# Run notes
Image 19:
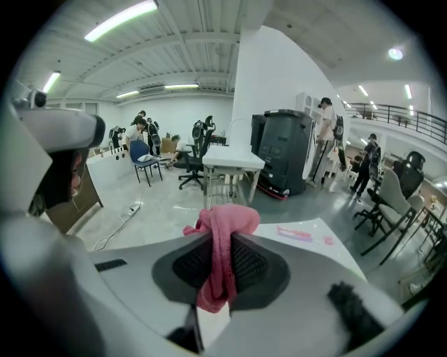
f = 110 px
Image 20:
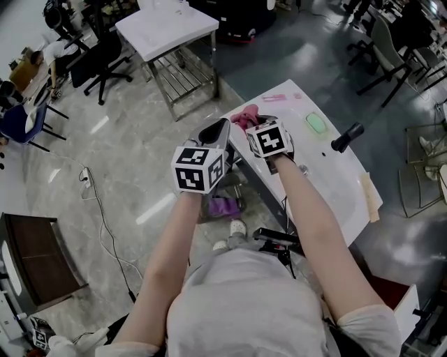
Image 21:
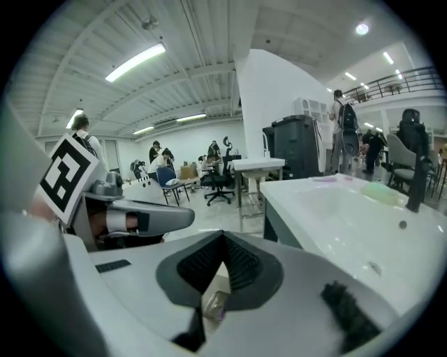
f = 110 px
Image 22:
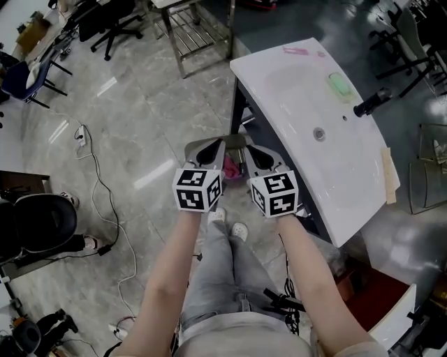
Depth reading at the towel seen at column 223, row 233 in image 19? 0.09 m
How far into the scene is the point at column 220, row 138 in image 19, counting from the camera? 2.33 m
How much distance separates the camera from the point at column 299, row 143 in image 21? 1.09 m
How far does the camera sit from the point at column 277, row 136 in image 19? 1.08 m
